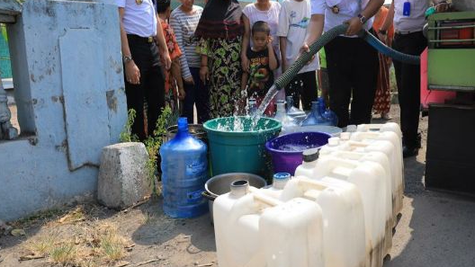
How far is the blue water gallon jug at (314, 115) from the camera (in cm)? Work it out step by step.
Edges: (313, 101), (313, 125)
Physical size ≈ 23.0 cm
Size in the image = 125 - 101 = 24 px
Focal length ≈ 420 px
Depth = focal length * physical size / size in the image = 420 * 23.0 / 24 = 402.5 cm
